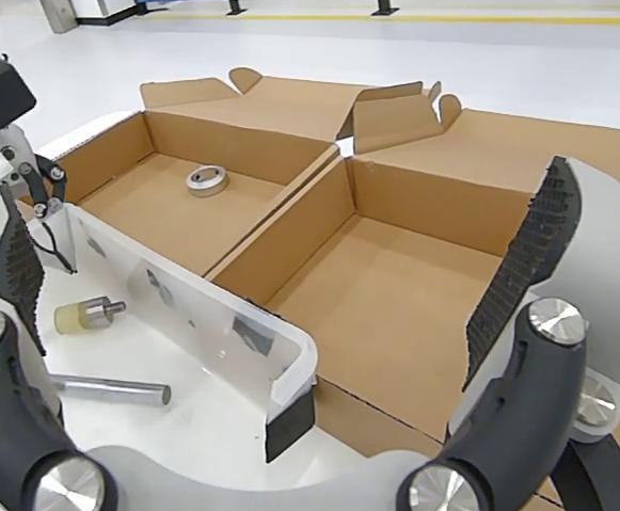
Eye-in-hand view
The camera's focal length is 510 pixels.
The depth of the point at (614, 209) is 0.090m.
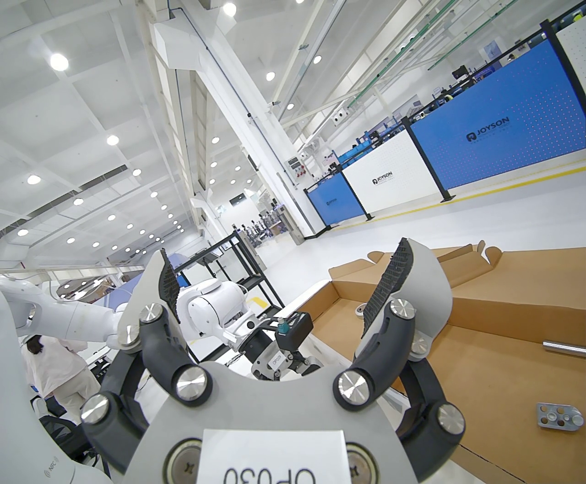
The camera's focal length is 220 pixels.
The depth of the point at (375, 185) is 3.374m.
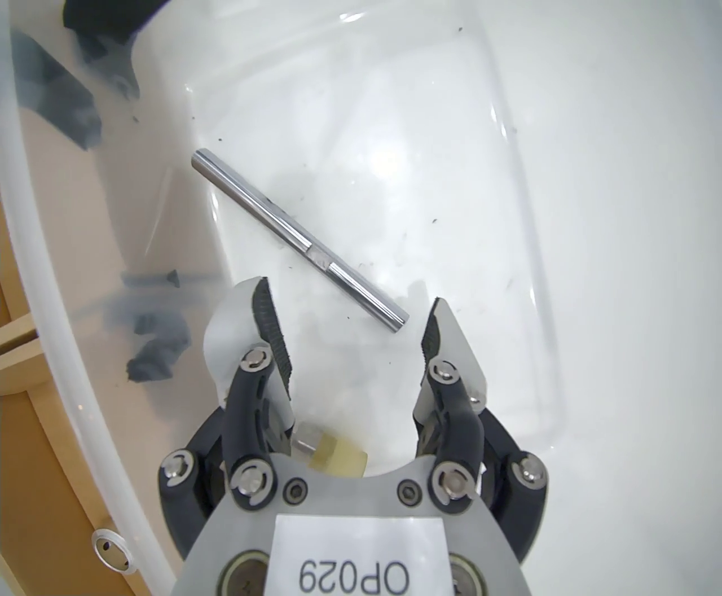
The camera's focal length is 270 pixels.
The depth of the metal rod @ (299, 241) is 0.158m.
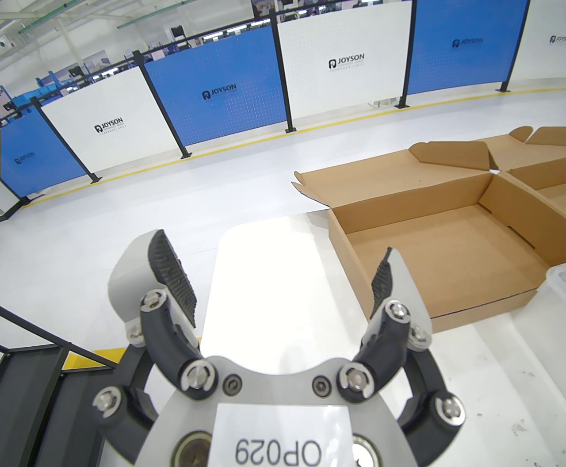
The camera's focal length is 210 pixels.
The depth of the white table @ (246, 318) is 0.314m.
